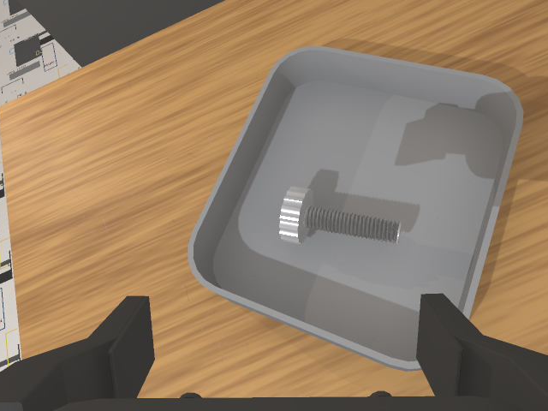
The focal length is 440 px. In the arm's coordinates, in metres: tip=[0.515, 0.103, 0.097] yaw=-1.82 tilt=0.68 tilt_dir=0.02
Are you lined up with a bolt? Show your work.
Bolt: at (325, 220)
Going straight down, the gripper lands at: (337, 357)
Offset right in the image ≈ -0.001 m
Offset up in the image ≈ 0.084 m
Image right, in the arm's axes = (cos(yaw), sin(yaw)) = (cos(-1.82), sin(-1.82)) = (-0.247, -0.969)
Image up, in the arm's axes = (-sin(yaw), cos(yaw)) = (0.969, -0.247)
Move = offset right × image right + offset up × image up = -0.001 × (-0.247, -0.969) + 0.084 × (0.969, -0.247) = (0.082, -0.020) m
Goal = tip + move = (0.515, 0.103) + (0.082, -0.020) = (0.597, 0.083) m
Length of the move = √(0.082² + (-0.020)²) = 0.084 m
Lined up (within 0.02 m)? 0.084 ≥ 0.02, so no
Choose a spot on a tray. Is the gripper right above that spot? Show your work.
Tray: at (366, 165)
Going straight down, the gripper lands at: (337, 357)
Offset right in the image ≈ 0.029 m
Offset up in the image ≈ 0.133 m
Image right, in the arm's axes = (cos(yaw), sin(yaw)) = (cos(-1.82), sin(-1.82)) = (-0.247, -0.969)
Image up, in the arm's axes = (-sin(yaw), cos(yaw)) = (0.969, -0.247)
Move = offset right × image right + offset up × image up = 0.029 × (-0.247, -0.969) + 0.133 × (0.969, -0.247) = (0.122, -0.061) m
Goal = tip + move = (0.515, 0.103) + (0.122, -0.061) = (0.637, 0.042) m
Length of the move = √(0.122² + (-0.061)²) = 0.136 m
Lined up (within 0.02 m)? 0.136 ≥ 0.02, so no
